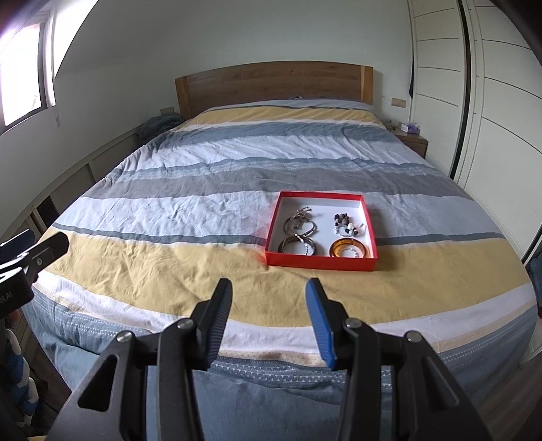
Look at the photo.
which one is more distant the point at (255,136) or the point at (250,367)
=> The point at (255,136) is the more distant one.
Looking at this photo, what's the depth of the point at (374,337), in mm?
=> 66mm, roughly.
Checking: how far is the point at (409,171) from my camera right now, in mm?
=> That's 676mm.
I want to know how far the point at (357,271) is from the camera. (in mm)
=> Approximately 359mm.
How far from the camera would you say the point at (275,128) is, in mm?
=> The camera is 1180mm from the point at (275,128).
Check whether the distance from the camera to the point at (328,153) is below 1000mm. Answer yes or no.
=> Yes
